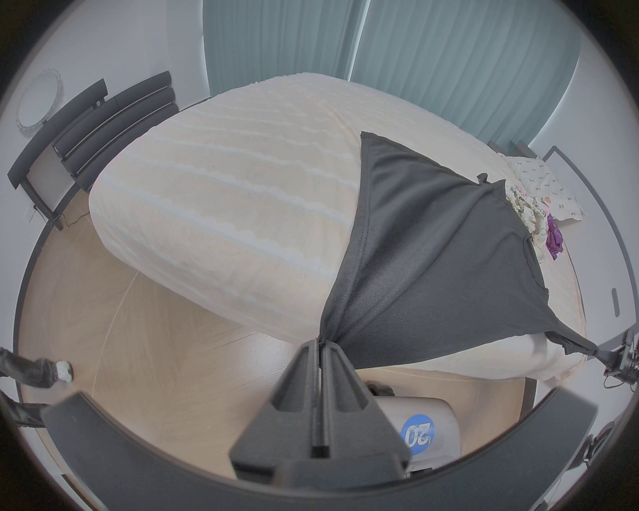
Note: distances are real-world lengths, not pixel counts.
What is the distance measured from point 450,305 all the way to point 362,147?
314mm

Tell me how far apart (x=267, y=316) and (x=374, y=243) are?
0.166 meters

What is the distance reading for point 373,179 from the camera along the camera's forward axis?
25.7cm

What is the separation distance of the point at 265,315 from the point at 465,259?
0.308m

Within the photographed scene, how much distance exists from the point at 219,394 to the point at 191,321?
261 millimetres

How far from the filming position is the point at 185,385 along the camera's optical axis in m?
0.389

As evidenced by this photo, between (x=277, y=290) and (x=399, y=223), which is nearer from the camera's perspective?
(x=277, y=290)

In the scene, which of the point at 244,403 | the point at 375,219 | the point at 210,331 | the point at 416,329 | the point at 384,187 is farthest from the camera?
the point at 210,331

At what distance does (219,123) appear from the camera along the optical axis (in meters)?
0.322

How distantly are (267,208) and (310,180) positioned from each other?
84 mm

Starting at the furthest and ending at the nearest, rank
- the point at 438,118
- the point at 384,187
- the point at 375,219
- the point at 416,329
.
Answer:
the point at 438,118 > the point at 384,187 > the point at 375,219 > the point at 416,329

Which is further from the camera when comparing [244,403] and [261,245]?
[244,403]

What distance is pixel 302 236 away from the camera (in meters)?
0.200

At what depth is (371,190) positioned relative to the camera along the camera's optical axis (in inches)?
9.60

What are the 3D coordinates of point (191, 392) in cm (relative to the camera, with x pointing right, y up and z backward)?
(-41.2, -44.1, -38.2)

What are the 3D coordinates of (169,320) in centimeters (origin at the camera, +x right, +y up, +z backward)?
(-53.4, -23.4, -47.6)

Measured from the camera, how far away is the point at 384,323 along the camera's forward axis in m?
0.173

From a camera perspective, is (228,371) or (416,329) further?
(228,371)

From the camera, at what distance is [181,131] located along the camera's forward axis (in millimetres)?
290

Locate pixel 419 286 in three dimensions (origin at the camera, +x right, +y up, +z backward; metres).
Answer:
(0.125, -0.038, -0.193)

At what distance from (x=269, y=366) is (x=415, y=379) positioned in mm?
531

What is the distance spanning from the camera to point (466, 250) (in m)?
0.226

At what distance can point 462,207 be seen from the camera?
276mm
